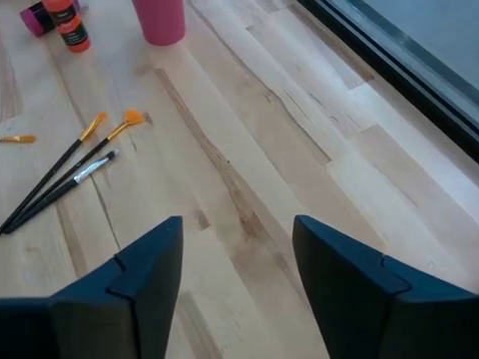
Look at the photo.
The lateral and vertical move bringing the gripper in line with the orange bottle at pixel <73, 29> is 7.6 in to the left and 3.5 in up.
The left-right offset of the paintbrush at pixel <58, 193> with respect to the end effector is 6.8 in to the left.
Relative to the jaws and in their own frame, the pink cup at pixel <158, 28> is 3.3 in to the left, 3.5 in up and 14.3 in forward.
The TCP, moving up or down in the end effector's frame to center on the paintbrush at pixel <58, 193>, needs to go 3.1 in down.
